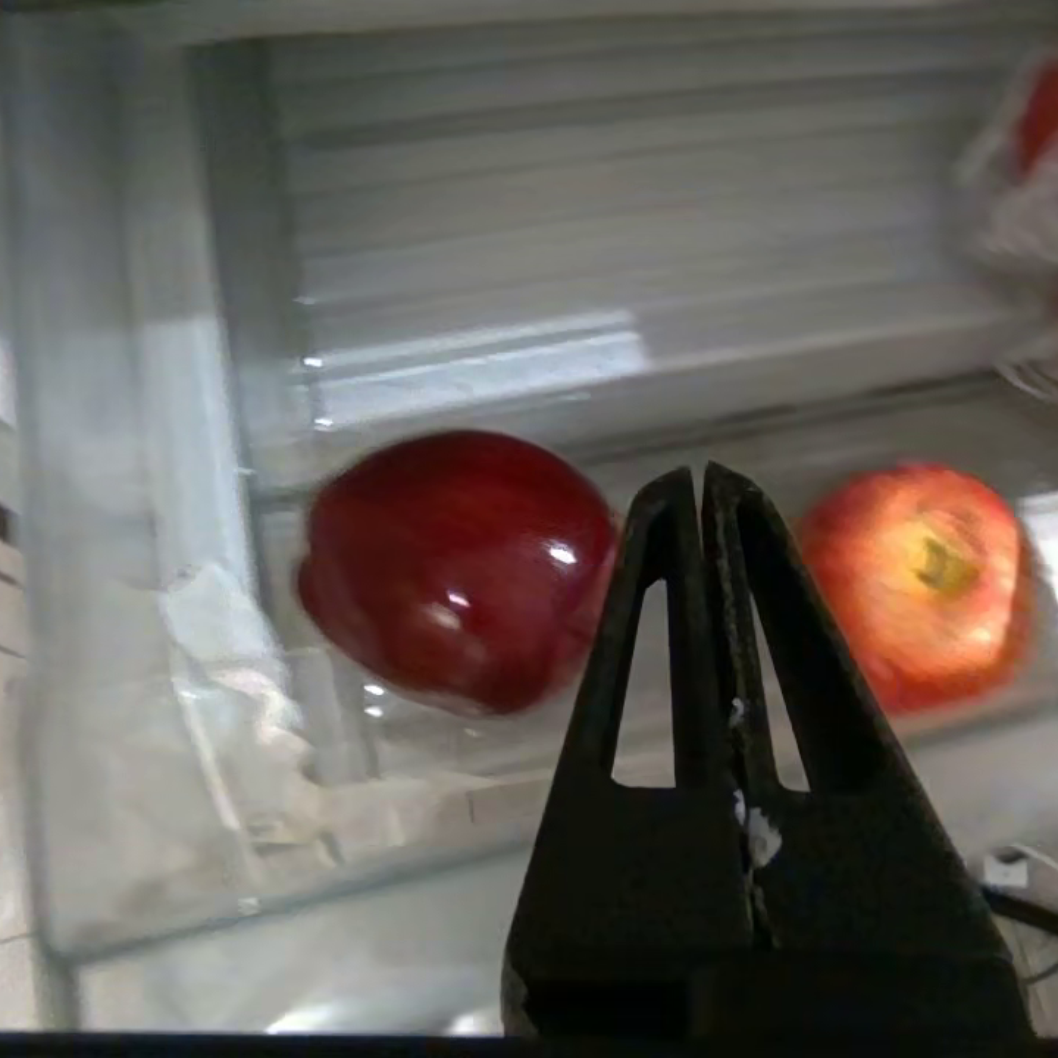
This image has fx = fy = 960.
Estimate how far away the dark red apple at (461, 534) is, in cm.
25.6
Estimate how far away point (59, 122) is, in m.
0.263
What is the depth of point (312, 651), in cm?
27.6
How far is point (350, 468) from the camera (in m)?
0.261
